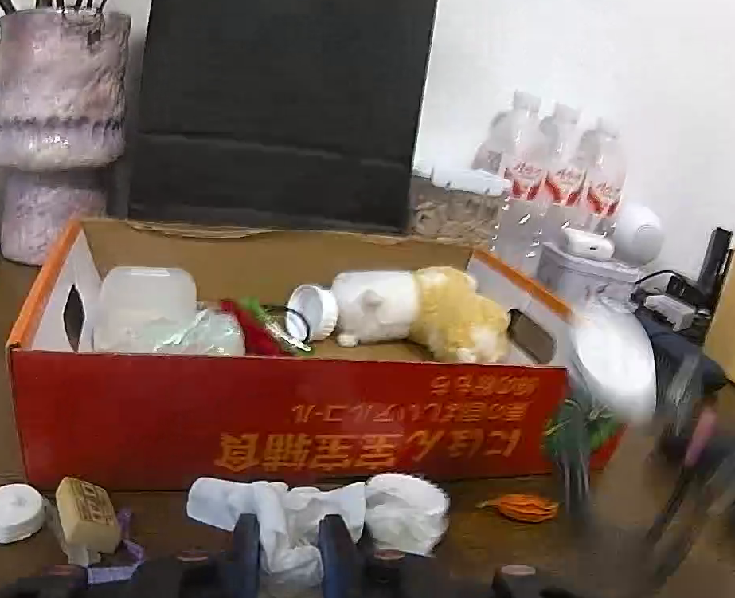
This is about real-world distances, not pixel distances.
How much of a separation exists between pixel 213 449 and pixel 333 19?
0.400 m

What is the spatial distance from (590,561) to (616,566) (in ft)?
0.049

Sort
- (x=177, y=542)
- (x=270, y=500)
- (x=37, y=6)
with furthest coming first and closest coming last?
(x=37, y=6) → (x=177, y=542) → (x=270, y=500)

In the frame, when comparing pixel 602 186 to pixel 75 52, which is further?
pixel 602 186

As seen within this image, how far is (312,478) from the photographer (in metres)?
0.264

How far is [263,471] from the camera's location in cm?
25.4

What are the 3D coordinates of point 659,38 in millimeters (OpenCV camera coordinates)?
(396, -357, 674)

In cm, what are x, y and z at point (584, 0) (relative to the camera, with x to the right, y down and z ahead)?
(27.4, -37.3, 63.6)

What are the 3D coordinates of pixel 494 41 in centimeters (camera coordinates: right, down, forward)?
(15.2, -29.9, 63.3)

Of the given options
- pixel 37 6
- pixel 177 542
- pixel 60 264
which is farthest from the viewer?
pixel 37 6

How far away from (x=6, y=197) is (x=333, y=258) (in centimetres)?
31.2

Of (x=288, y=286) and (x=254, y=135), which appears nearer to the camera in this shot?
(x=288, y=286)

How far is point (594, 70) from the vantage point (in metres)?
0.672

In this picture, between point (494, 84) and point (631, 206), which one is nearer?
point (494, 84)

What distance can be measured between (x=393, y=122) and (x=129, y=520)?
0.417m

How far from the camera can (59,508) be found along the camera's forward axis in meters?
0.201

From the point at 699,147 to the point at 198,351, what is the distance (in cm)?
78.3

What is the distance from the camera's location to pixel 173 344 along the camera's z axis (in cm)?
25.9

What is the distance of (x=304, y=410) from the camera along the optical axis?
0.246 metres

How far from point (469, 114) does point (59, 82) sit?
43.6cm

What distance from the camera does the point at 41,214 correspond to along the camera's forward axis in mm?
475

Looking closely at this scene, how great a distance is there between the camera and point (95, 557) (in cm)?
19.2

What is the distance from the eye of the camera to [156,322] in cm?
34.0
